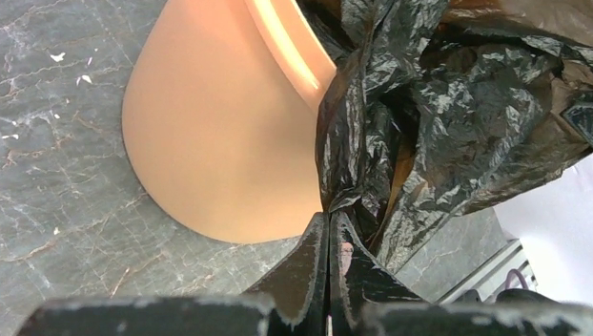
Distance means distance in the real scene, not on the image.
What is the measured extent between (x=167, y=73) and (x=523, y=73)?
203 mm

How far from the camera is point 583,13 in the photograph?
21.4 centimetres

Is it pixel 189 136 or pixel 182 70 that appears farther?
pixel 189 136

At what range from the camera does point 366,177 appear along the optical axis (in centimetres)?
14.8

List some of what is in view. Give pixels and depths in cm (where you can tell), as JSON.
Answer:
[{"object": "film", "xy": [459, 114]}, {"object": "bin wall", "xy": [220, 131], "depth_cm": 23.2}]

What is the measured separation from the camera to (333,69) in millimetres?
166

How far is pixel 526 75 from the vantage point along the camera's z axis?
8.95 inches

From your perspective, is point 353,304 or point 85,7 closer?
point 353,304

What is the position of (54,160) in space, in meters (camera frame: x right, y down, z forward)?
(-0.179, -0.005, 0.323)

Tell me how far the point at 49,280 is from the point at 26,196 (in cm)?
6.1

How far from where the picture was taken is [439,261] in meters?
0.561

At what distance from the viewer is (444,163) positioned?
17.1cm

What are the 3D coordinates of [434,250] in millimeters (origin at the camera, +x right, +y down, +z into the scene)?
(193, 116, 560)

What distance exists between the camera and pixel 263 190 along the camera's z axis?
257mm

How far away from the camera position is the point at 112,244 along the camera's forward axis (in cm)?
32.7

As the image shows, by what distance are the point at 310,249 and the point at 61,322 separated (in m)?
0.077

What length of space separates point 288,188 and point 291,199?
1.6cm

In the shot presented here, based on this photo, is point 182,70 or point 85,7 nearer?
point 182,70
